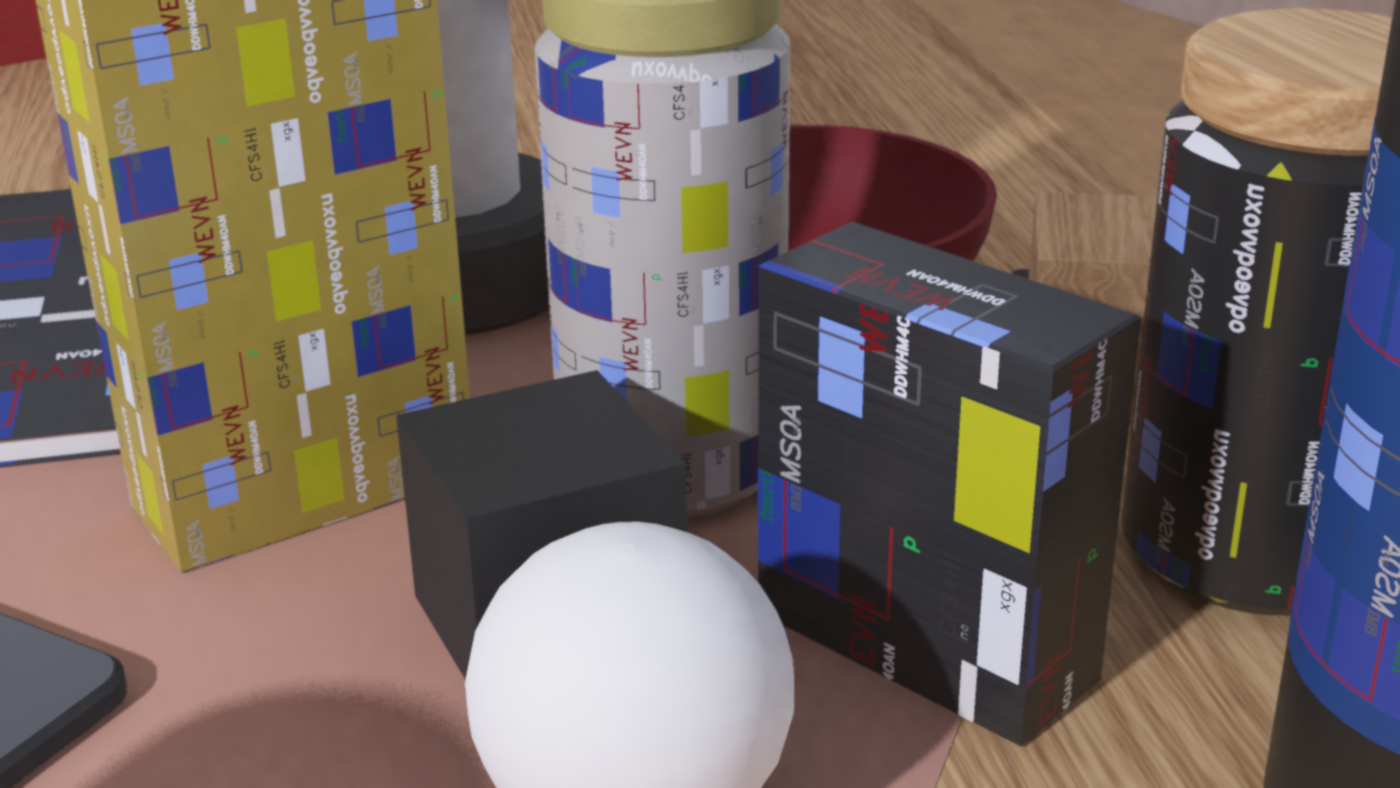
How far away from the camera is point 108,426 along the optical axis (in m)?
0.522

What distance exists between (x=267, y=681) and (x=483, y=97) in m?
0.221

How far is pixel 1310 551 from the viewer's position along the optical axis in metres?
0.355

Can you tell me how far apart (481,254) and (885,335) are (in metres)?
0.221

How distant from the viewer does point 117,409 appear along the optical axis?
48.0cm

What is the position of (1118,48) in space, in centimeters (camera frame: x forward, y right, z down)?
(295.8, 67.9, -56.1)

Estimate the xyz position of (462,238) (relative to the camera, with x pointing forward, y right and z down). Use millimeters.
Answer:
(576, -75, -49)

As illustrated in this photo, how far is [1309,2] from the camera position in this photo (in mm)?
2873

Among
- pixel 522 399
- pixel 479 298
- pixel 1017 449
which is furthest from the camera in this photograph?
pixel 479 298

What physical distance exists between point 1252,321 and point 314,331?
0.229m

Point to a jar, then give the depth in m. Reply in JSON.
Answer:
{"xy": [1248, 297], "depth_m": 0.408}

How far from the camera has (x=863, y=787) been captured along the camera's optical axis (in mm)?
394

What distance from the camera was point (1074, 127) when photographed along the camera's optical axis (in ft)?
8.633

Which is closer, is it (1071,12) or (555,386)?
(555,386)

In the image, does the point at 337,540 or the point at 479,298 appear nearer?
the point at 337,540

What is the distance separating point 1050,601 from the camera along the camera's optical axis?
0.392m

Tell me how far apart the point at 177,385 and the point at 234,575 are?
2.13 inches

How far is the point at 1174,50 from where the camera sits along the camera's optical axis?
2.944 meters
